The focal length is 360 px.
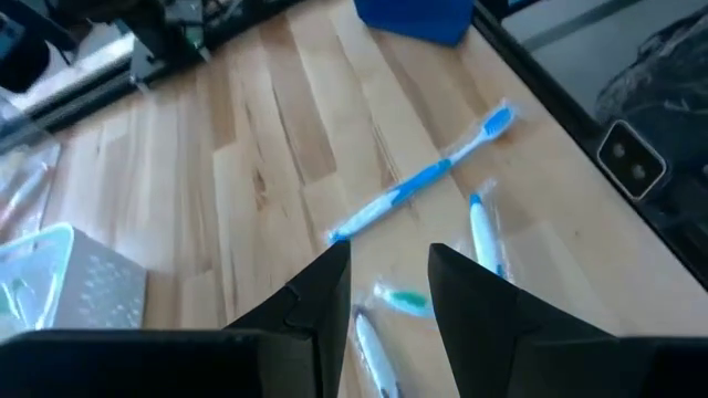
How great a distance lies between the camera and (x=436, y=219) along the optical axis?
0.285m

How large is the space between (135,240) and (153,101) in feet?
0.753

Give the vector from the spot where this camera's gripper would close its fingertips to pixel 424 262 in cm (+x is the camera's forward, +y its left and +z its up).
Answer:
(16.2, -4.1, -2.7)

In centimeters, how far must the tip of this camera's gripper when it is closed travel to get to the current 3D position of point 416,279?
16.7

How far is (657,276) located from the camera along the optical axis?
0.219m

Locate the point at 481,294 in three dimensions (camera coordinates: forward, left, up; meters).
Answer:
(0.071, -0.025, -0.018)

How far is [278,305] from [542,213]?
24.5cm

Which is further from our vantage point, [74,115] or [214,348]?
[74,115]

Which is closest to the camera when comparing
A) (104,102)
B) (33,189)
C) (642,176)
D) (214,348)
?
(214,348)

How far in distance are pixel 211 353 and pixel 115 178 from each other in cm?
50.9

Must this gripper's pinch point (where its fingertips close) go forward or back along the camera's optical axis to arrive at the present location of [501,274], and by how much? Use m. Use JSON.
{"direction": "forward", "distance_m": 0.137}

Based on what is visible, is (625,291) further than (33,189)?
No

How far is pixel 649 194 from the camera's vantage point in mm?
217

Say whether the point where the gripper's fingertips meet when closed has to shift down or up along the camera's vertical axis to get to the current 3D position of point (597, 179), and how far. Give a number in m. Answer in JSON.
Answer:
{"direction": "up", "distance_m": 0.035}

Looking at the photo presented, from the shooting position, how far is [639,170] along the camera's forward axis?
21.6 cm

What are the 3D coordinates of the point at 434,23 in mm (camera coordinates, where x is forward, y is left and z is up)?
(375, -82, 188)

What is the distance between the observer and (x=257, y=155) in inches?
15.18

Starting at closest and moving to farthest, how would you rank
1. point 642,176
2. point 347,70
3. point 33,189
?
point 642,176, point 347,70, point 33,189

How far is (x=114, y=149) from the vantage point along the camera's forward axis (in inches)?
18.99

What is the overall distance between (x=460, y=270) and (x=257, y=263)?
265 mm

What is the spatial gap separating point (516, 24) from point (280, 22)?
308mm

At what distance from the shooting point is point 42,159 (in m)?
0.511

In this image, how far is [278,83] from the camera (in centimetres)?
43.3

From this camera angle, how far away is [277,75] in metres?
0.440

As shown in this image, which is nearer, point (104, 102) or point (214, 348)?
point (214, 348)

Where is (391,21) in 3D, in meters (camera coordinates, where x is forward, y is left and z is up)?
(0.401, -0.039, 0.203)

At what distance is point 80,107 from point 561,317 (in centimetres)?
68.0
